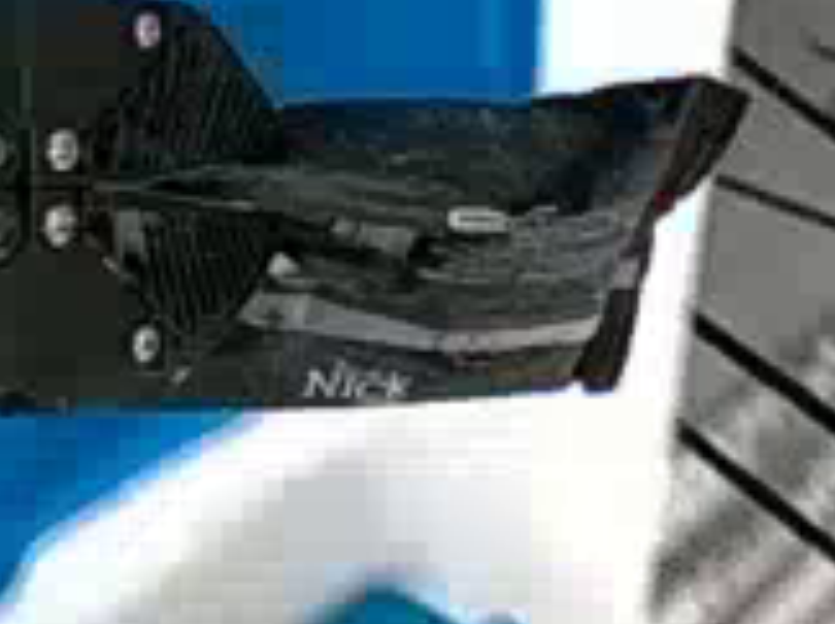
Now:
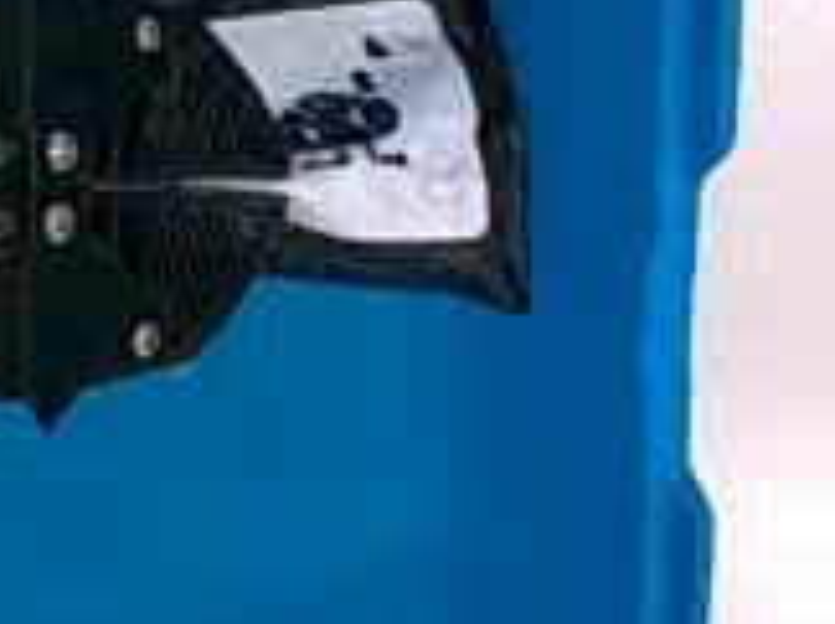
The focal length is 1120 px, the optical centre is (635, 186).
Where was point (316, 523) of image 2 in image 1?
out of view
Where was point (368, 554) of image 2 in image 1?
out of view
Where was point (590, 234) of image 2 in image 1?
out of view
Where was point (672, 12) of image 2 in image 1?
out of view
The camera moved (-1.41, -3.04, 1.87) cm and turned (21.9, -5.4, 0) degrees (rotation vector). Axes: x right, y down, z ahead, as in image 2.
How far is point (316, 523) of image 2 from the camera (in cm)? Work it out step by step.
Match in image 1: out of view, so can't triangulate
Estimated depth: about 28.1 cm
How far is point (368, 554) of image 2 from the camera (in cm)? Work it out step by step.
Match in image 1: out of view, so can't triangulate
Estimated depth: about 29.4 cm
